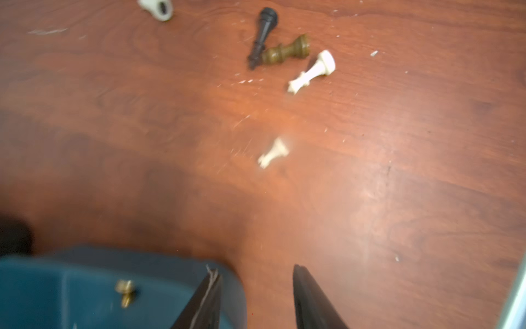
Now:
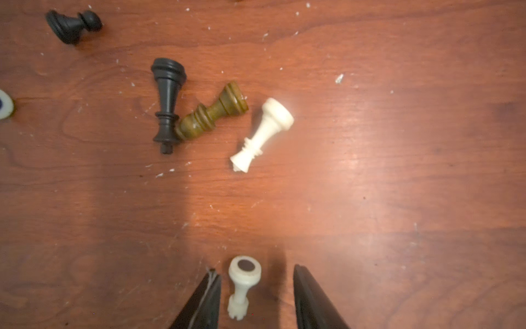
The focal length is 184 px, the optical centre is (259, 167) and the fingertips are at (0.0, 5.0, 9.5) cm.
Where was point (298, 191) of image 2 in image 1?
[322, 117]
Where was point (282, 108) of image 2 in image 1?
[331, 58]
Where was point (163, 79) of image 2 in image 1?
[265, 21]
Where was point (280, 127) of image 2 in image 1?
[325, 71]
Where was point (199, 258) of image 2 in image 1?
[250, 139]
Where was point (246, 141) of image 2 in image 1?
[301, 73]
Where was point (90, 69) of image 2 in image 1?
[220, 4]
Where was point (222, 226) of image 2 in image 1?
[269, 124]
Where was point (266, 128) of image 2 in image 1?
[317, 68]
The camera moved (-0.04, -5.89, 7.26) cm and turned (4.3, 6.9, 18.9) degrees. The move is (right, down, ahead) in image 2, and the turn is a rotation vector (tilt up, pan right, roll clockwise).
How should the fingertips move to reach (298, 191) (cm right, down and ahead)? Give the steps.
In image 1: (322, 117)
Lens distortion: small, but non-square pixels can throw off triangulation
Estimated depth ≈ 11.3 cm
Right of the camera = (x - centre x) · depth / focal length = (298 - 259) · 11.3 / 184 = 2.4 cm
Down from the camera = (y - centre y) · depth / focal length = (191 - 167) · 11.3 / 184 = 1.5 cm
From the fingertips = (right, down, depth) - fingertips = (2.4, 1.5, 11.3) - (0.0, 5.0, 9.5) = (2.4, -3.5, 1.8) cm
If I closed now, would that point be between the fingertips? no
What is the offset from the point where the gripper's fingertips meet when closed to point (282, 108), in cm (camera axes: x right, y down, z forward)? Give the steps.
In image 1: (331, 58)
Lens distortion: small, but non-square pixels can throw off triangulation
Estimated depth ≈ 10.1 cm
Right of the camera ≈ 1.2 cm
Down from the camera ≈ -3.0 cm
From the fingertips = (right, down, depth) - fingertips = (1.2, -3.0, 10.1) - (0.0, 5.0, 9.5) = (1.2, -8.0, 0.6) cm
If I closed now, would that point be between the fingertips? no
